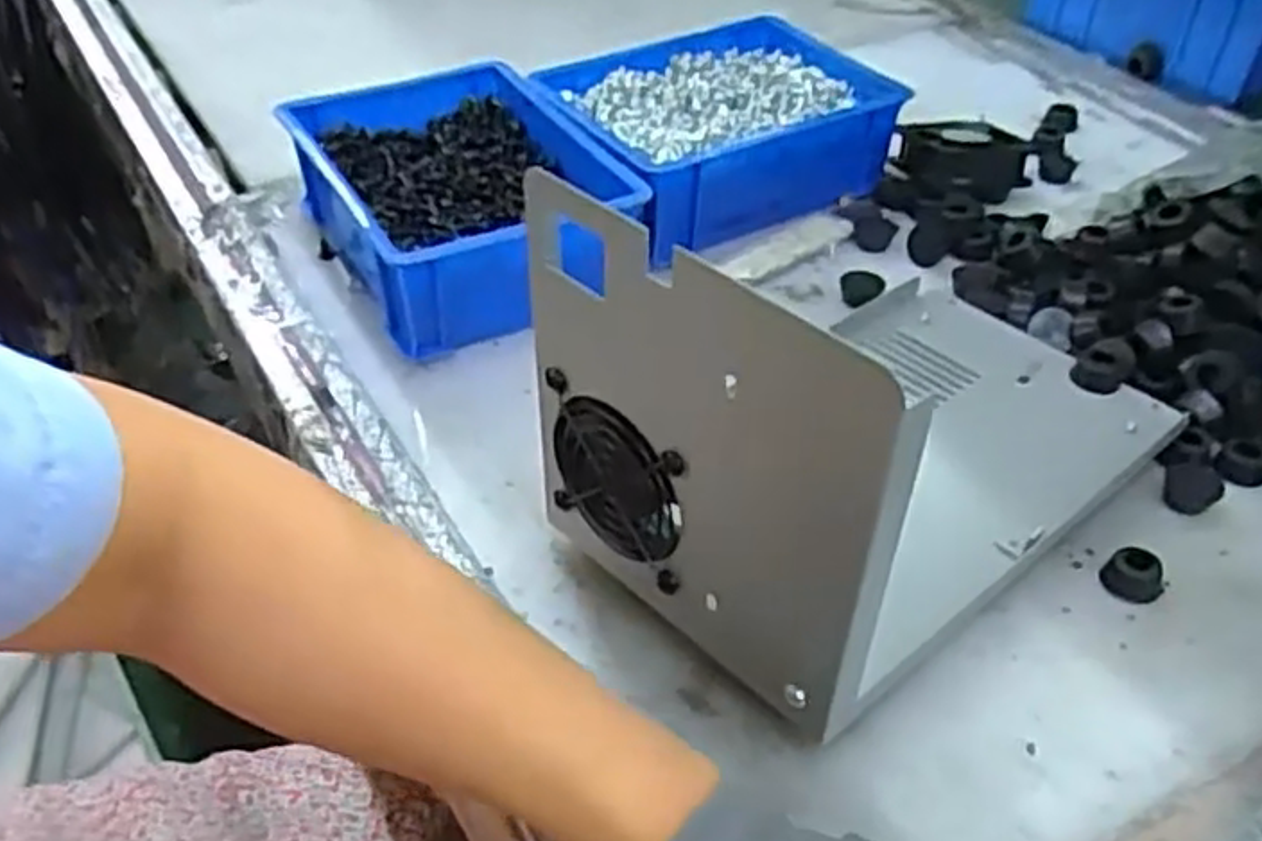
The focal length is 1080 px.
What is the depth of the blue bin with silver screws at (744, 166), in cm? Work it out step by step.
Endpoints: (534, 73), (909, 97)
True span ≈ 23.8 cm
Apparent span = √((909 - 534)² + (97 - 73)²) = 376 px
Distance = focal length × true span / apparent span = 1080 × 23.8 / 376 = 68.4 cm
